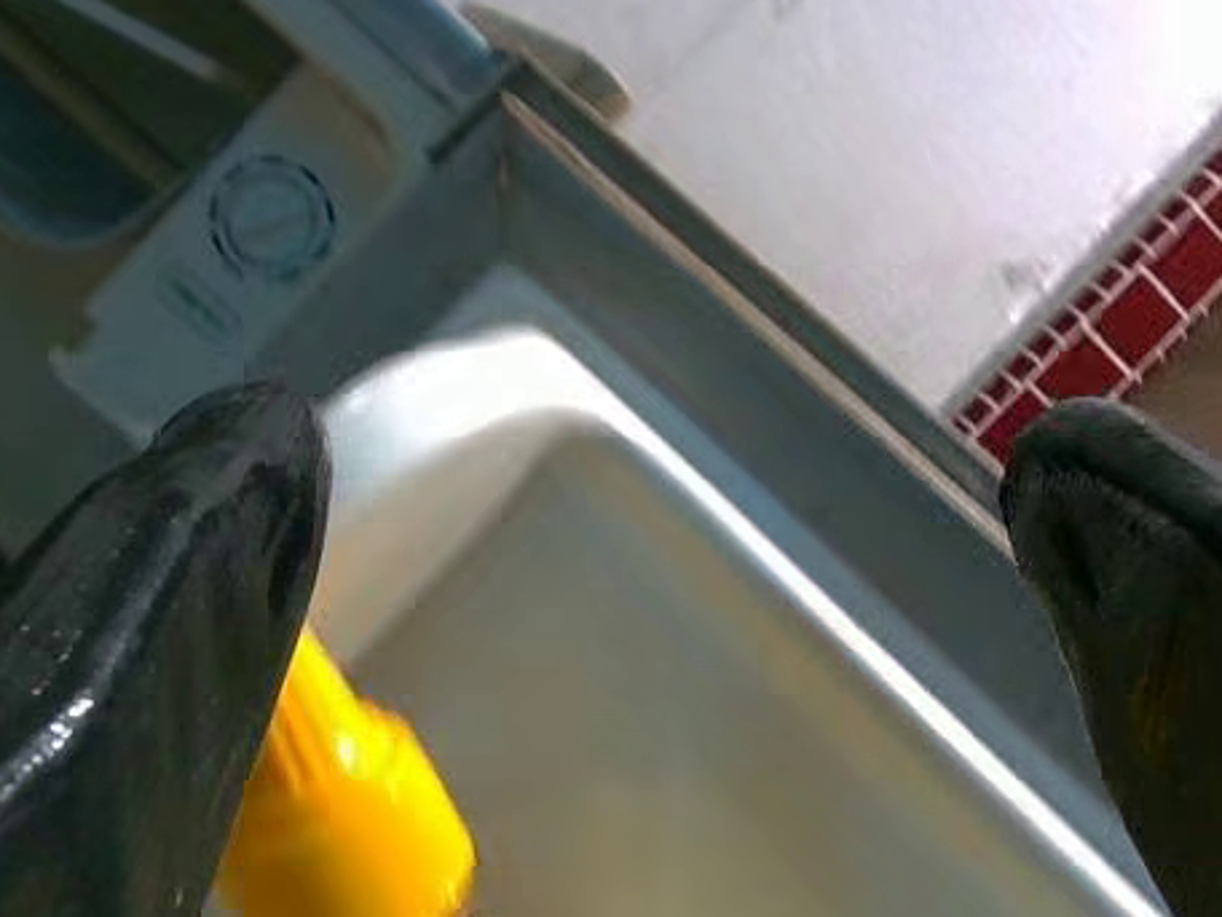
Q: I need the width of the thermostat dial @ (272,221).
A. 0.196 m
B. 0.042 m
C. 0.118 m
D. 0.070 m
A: B. 0.042 m
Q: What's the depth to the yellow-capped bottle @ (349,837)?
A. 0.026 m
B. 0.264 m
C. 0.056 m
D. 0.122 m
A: D. 0.122 m
